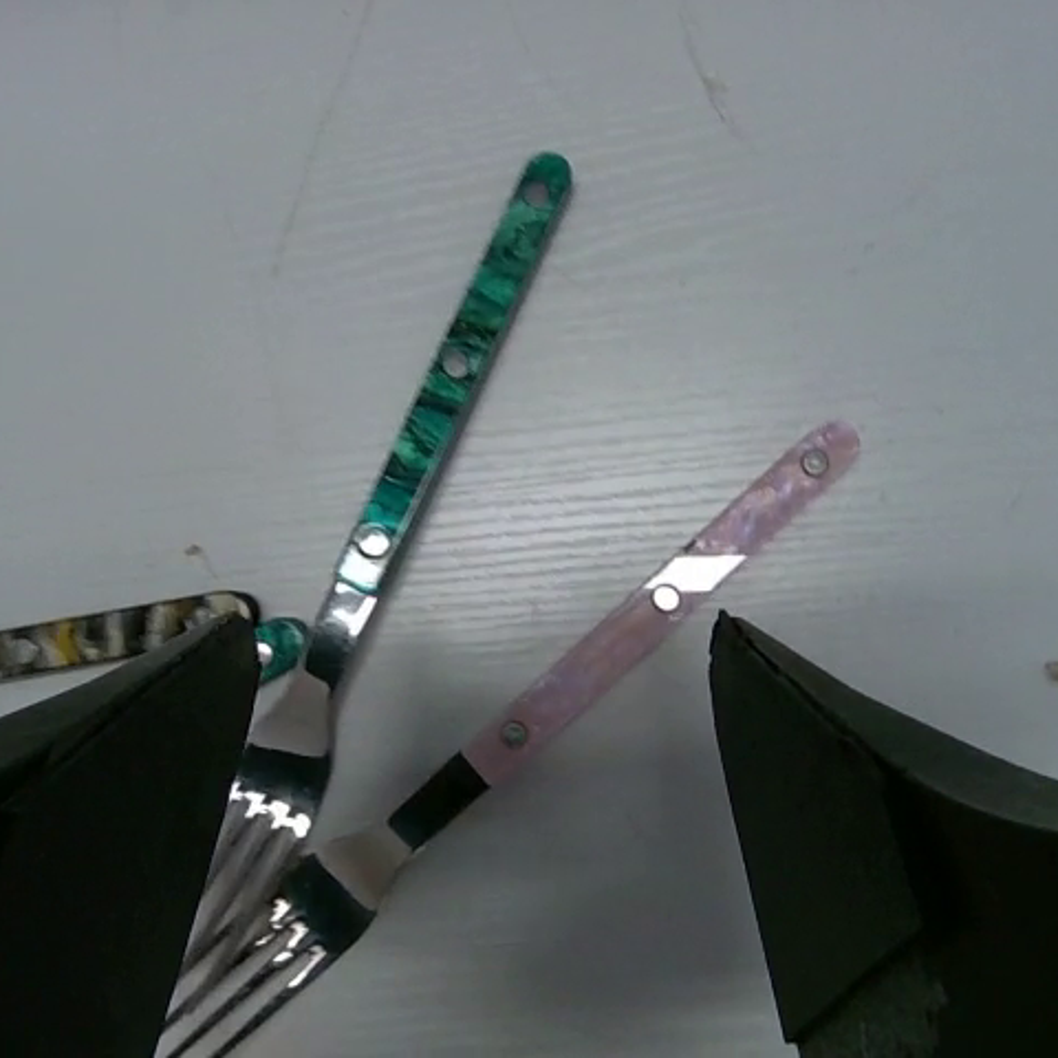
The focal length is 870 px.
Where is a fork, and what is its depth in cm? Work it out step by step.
Position in the image: (285, 770)
Opposite edges: (205, 963), (536, 157)
Span in the image = √((536 − 205)² + (963 − 157)²) = 871 px
Physical span ≈ 20.8 cm
Depth = focal length × physical span / span in the image = 870 × 20.8 / 871 = 20.8 cm
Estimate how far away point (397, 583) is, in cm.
20.9
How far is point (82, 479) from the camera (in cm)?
21.9
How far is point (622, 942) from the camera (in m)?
0.197
